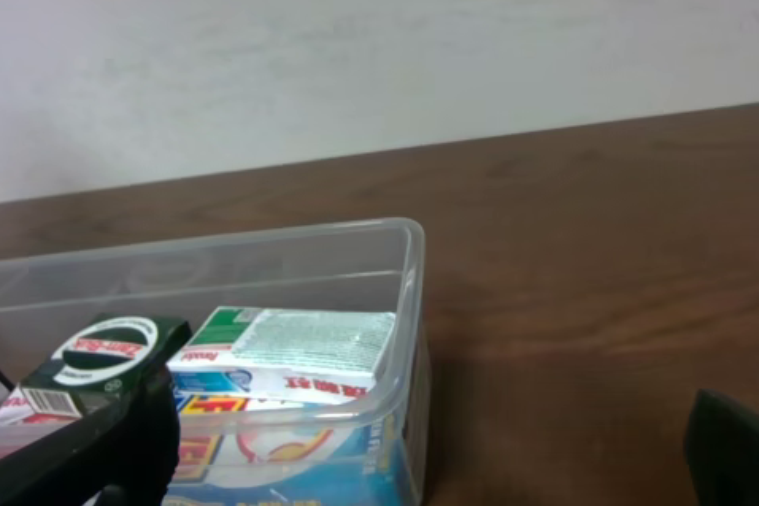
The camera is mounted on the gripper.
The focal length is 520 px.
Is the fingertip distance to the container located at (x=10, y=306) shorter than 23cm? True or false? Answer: false
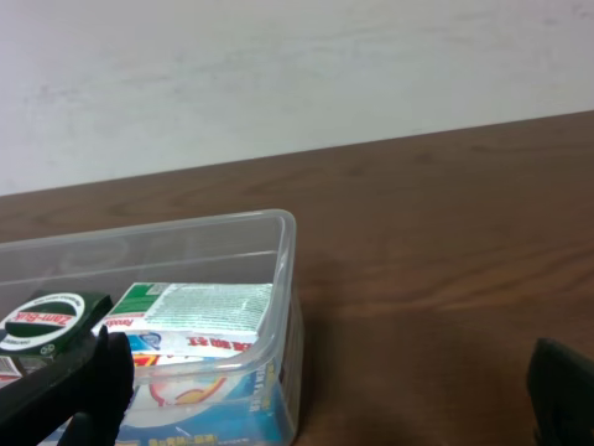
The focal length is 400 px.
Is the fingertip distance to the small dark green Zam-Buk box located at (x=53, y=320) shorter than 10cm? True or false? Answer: false
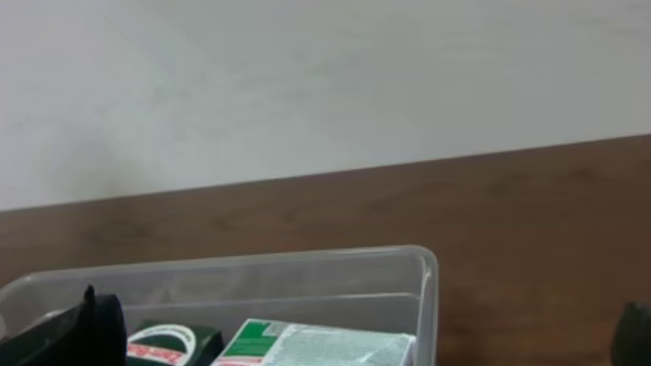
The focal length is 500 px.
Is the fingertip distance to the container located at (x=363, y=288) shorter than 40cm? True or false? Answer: true
